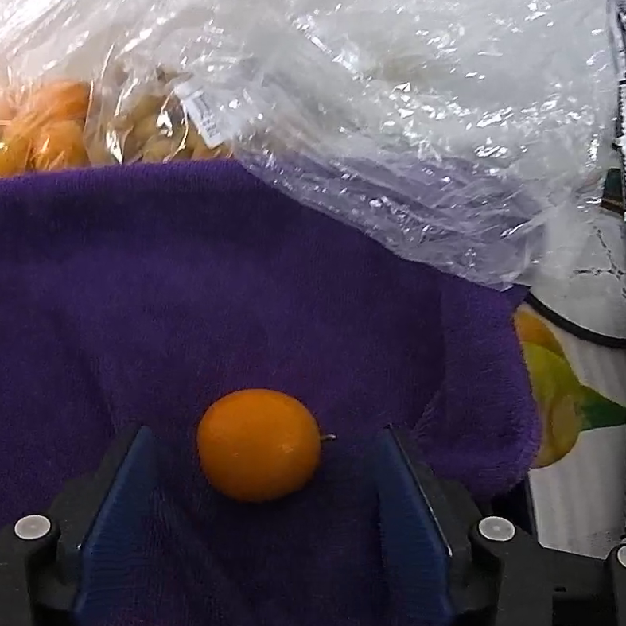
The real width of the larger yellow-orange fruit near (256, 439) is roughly 3.3 cm.
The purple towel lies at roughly 18.2 cm from the camera.
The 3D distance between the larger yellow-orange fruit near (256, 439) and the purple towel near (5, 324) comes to 12.5 cm.
